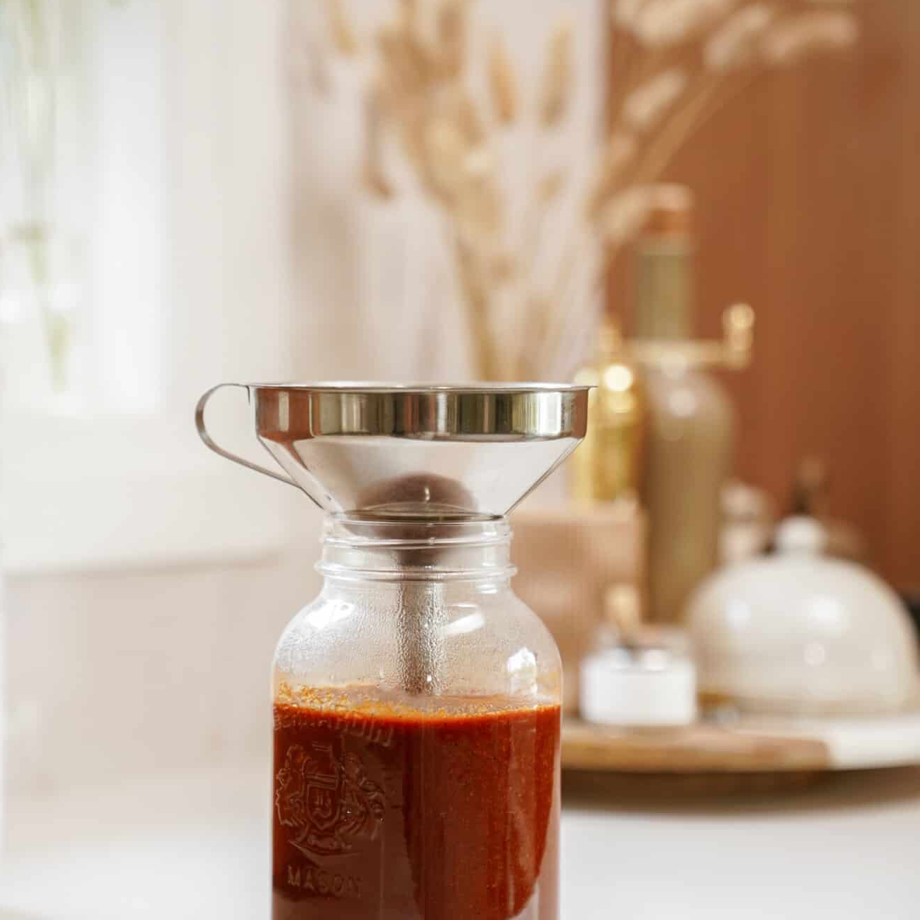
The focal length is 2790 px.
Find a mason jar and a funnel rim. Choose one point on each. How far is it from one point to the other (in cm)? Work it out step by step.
Mason jar: pixel (415, 783), depth ≈ 95.2 cm
Funnel rim: pixel (416, 387), depth ≈ 92.2 cm
Gap in the image plane ≈ 13.3 cm
Depth gap = 95.2 − 92.2 = 3.0 cm
Straight-line distance = √(gap in the image plane² + depth gap²) = √(13.3² + 3.0²) = 13.6 cm
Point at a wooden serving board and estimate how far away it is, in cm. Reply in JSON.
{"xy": [686, 750], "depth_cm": 130.0}
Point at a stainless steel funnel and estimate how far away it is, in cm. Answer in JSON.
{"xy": [409, 444], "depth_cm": 93.3}
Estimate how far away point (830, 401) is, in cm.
192.9
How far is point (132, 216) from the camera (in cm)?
142.8
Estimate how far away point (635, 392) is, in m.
1.501
